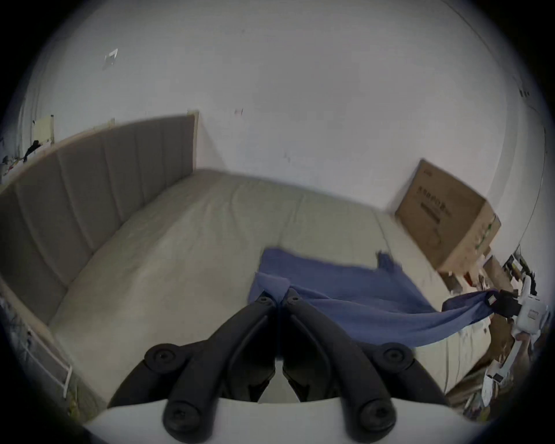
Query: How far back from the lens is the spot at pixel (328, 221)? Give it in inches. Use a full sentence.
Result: The estimated depth of the spot at pixel (328, 221) from the camera is 29.6 in.
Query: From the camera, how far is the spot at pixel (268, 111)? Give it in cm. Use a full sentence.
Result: The spot at pixel (268, 111) is at a depth of 79.3 cm.
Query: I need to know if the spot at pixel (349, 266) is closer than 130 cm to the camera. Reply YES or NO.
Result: YES
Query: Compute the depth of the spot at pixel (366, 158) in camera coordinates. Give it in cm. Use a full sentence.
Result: Measured from the camera, the spot at pixel (366, 158) is 89.9 cm away.
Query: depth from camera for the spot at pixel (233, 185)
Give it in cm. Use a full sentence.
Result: The camera is separated from the spot at pixel (233, 185) by 87.0 cm.
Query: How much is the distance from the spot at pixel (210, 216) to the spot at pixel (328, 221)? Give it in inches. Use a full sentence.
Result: A string stretched from the spot at pixel (210, 216) to the spot at pixel (328, 221) would measure 20.6 in.
